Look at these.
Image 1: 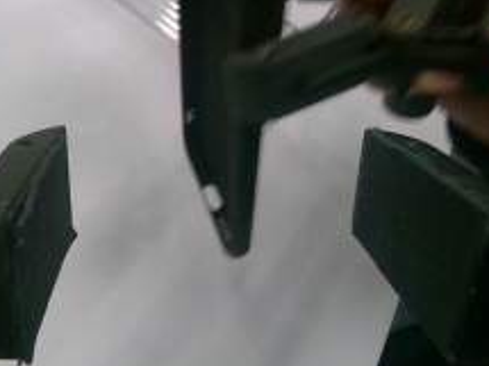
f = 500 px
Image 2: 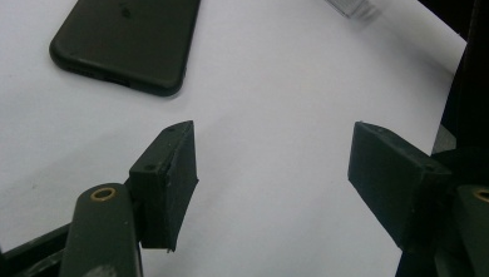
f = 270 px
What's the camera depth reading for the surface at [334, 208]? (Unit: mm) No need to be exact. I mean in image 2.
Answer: 189
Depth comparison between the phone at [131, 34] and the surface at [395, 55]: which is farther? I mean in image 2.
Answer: surface at [395, 55]
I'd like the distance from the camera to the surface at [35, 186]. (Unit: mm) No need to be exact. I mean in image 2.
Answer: 128
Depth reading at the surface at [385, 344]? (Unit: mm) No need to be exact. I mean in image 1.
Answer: 350
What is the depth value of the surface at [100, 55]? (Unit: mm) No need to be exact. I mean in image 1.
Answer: 331
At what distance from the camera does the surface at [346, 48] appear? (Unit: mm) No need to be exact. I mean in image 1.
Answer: 138
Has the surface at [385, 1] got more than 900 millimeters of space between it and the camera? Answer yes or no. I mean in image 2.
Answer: no
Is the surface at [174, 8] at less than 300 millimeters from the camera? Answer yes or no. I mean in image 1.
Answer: no
